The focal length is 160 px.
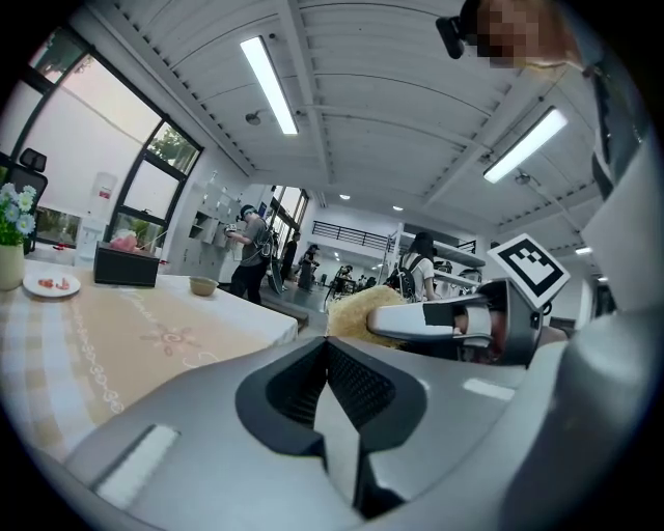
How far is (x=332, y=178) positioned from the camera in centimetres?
291.1

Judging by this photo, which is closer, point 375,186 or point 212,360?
point 212,360

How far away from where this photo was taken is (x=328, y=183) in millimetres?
2882

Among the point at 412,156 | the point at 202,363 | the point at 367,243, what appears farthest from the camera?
the point at 367,243

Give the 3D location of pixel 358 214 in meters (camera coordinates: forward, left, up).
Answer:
(4.663, -0.951, 1.490)

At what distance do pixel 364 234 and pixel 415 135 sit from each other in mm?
3216

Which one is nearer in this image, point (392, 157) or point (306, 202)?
point (392, 157)

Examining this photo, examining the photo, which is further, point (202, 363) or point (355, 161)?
point (355, 161)

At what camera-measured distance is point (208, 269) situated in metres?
2.346

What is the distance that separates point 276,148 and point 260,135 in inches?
15.10

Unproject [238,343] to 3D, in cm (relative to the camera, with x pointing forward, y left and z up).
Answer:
(29.1, 19.5, -17.8)

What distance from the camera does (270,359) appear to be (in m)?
0.075

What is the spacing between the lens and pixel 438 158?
1.690 m

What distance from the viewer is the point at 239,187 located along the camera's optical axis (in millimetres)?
3071

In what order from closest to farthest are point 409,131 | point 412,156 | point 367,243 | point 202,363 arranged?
point 202,363 → point 409,131 → point 412,156 → point 367,243

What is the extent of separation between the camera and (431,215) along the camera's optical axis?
2.661 metres

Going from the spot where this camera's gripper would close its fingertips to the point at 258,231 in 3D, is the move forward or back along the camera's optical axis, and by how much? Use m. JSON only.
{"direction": "forward", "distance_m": 1.645}

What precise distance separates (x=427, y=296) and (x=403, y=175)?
2.177 meters

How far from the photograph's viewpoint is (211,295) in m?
0.521

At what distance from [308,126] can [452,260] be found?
3.285 m

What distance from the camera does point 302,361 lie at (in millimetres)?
77

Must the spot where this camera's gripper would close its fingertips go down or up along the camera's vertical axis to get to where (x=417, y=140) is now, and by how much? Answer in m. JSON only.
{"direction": "up", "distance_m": 1.638}

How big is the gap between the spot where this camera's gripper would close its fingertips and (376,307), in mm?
58

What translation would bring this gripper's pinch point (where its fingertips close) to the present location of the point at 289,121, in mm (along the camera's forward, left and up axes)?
(1314, 443, 1683)

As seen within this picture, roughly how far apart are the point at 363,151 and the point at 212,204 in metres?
2.533

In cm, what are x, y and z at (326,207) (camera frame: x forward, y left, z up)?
(480.4, 4.2, 172.7)

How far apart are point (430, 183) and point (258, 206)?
13.147ft
